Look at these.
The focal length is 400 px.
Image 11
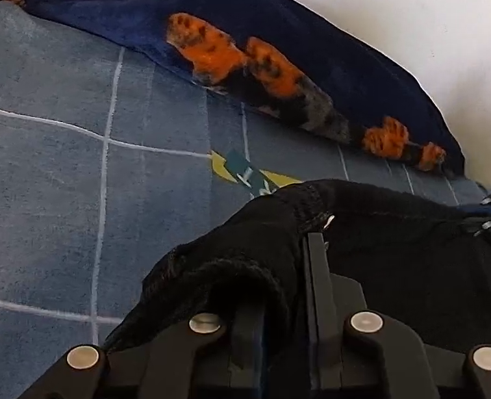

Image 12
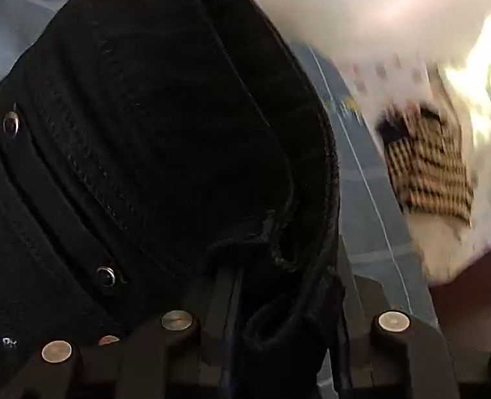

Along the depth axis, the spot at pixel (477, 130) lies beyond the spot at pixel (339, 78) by 278 mm.
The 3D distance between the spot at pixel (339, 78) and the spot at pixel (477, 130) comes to 540 mm.
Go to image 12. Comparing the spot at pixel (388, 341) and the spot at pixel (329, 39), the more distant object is the spot at pixel (329, 39).
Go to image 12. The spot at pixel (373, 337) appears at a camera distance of 77 mm.
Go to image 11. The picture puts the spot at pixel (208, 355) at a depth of 80 mm.
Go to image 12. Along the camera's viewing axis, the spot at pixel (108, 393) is 70 mm out.
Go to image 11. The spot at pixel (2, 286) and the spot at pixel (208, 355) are 161 mm apart.
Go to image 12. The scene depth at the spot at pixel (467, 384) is 63 mm.
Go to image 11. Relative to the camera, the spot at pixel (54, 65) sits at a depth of 258 mm.
